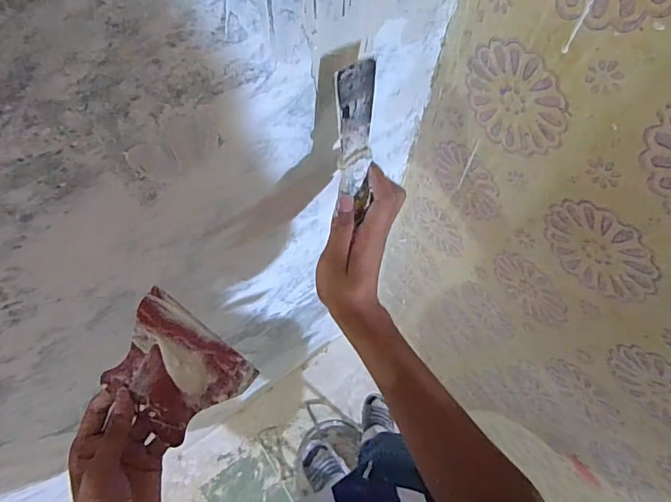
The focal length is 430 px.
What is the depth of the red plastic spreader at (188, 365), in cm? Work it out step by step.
Edges: (139, 302), (245, 392)
Physical span ≈ 12.7 cm
Span in pixels = √((245 − 139)² + (392 − 302)²) = 139 px
Depth = focal length × physical span / span in pixels = 430 × 12.7 / 139 = 39.3 cm
